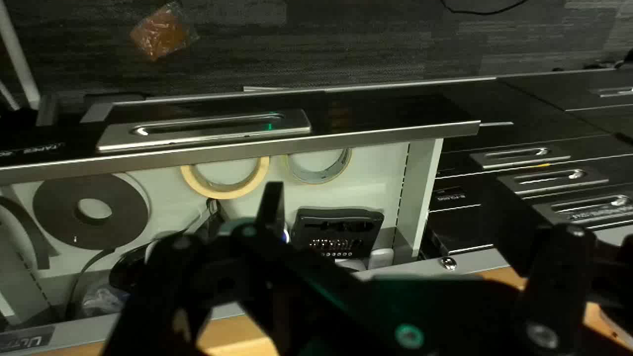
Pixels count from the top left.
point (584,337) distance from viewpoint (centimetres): 7.6
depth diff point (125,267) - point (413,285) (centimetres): 37.6
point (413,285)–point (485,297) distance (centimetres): 1.7
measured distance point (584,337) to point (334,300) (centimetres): 5.3
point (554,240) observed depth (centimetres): 11.0
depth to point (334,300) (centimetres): 7.8
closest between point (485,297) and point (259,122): point (485,297)
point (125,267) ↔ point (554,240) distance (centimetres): 48.9
